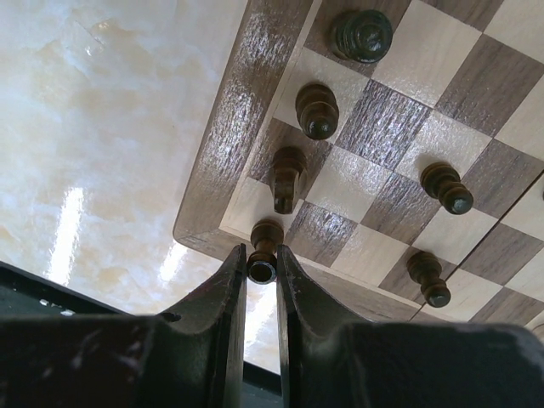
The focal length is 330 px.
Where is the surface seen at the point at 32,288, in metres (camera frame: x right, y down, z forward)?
(-0.177, 0.060, 0.243)

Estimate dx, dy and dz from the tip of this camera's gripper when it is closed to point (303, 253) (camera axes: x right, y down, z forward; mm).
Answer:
(21, 5, 28)

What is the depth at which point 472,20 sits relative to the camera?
122 mm

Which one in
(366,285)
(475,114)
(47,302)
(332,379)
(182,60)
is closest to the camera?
(332,379)

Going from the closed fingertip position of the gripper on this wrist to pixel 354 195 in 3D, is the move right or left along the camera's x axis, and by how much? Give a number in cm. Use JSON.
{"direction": "right", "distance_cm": 4.3}

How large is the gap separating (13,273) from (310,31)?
0.258 metres

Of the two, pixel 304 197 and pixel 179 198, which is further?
pixel 179 198

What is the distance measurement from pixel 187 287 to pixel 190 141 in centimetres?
10.5

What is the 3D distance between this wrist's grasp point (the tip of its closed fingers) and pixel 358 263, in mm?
58

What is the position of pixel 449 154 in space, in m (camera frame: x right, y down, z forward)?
(0.078, -0.023, 0.146)

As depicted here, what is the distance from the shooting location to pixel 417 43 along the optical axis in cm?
12.7

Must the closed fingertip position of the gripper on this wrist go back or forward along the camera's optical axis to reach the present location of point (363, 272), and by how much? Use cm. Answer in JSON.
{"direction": "forward", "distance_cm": 3.0}

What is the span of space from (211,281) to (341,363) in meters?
0.067

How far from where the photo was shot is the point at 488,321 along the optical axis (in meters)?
0.189

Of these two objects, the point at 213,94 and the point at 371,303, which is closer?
the point at 213,94

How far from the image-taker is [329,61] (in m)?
0.133

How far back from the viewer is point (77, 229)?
0.214 m

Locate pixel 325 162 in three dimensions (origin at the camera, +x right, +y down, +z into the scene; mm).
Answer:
(25, -20, 153)

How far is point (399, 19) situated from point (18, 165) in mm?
215

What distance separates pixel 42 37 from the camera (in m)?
0.161

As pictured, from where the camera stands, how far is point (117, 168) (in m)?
0.191

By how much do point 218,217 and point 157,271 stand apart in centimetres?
8.2

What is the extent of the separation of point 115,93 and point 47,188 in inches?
3.11

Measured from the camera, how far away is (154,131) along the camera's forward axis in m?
0.178

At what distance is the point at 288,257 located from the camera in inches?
4.90

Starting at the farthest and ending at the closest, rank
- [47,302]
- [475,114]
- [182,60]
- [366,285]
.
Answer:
[47,302], [366,285], [182,60], [475,114]
